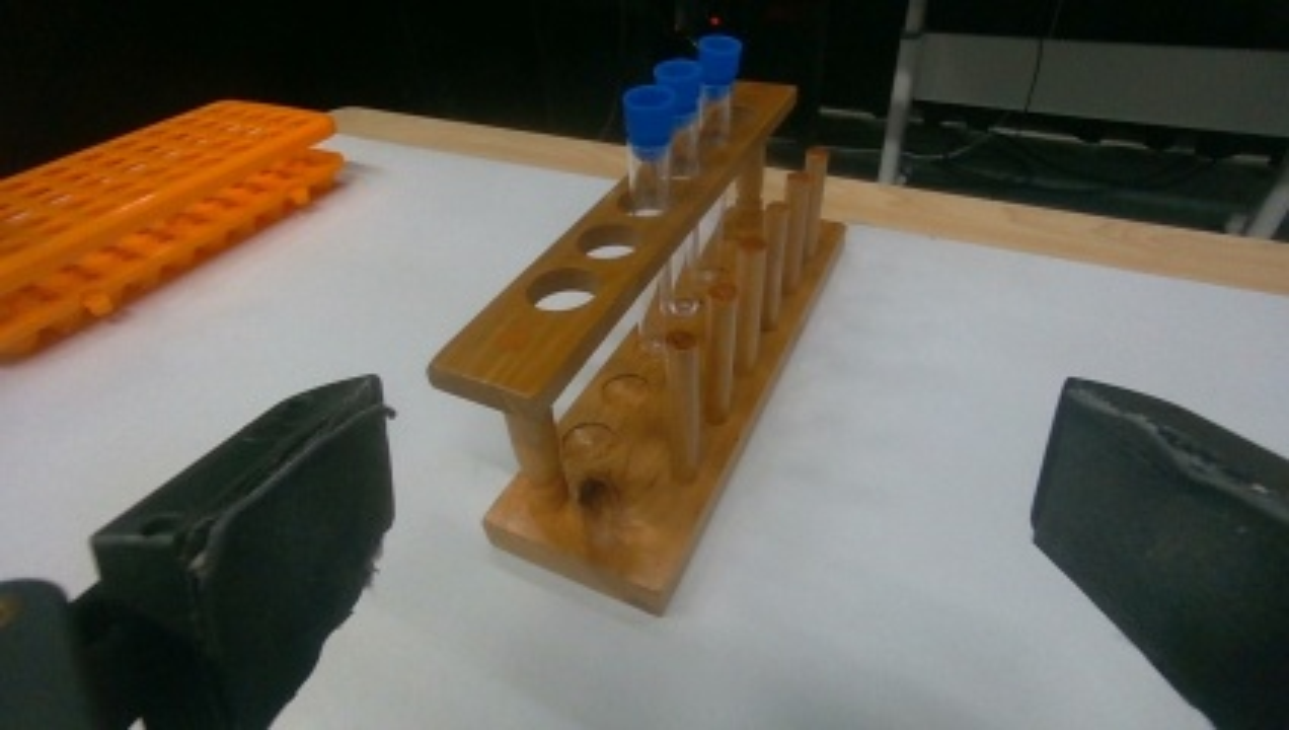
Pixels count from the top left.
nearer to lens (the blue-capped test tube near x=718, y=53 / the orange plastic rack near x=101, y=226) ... the blue-capped test tube
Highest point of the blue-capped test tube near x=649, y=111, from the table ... 12.4 centimeters
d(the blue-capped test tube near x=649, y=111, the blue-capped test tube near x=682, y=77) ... 3.3 centimeters
